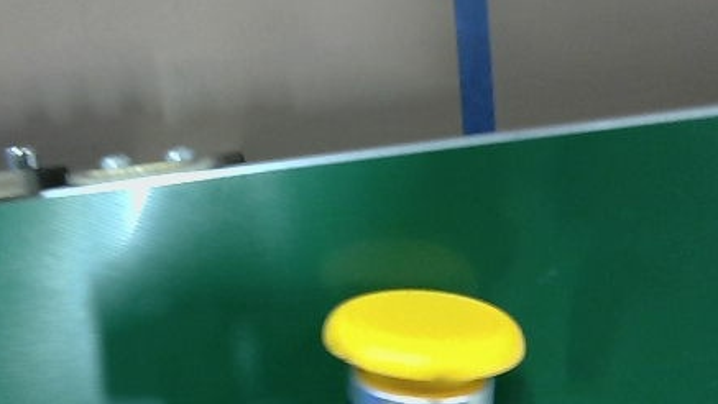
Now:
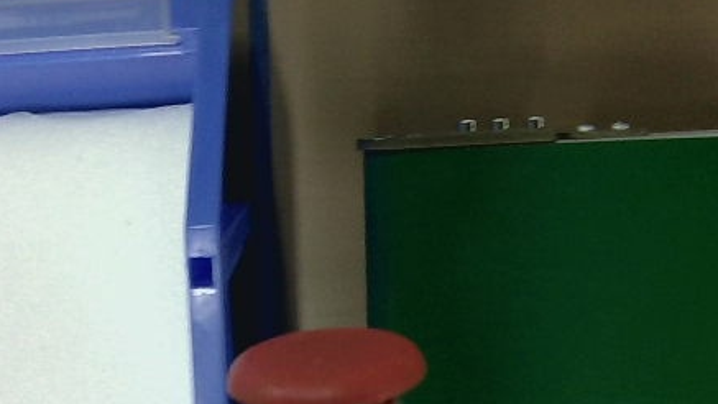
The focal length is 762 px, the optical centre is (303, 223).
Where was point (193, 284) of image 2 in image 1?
out of view
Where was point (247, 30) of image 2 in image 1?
out of view
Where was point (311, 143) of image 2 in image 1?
out of view
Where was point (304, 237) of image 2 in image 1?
out of view
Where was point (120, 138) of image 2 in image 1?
out of view
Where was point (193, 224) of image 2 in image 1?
out of view
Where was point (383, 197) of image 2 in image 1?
out of view
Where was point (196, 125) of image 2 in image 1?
out of view
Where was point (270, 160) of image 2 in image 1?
out of view
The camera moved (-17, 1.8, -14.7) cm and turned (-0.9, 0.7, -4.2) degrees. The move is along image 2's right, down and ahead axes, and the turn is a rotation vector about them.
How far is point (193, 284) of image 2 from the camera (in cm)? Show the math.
In image 1: out of view, so can't triangulate
Depth by eye ≈ 26.1 cm
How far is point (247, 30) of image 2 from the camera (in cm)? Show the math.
In image 1: out of view, so can't triangulate
Depth by eye ≈ 38.2 cm
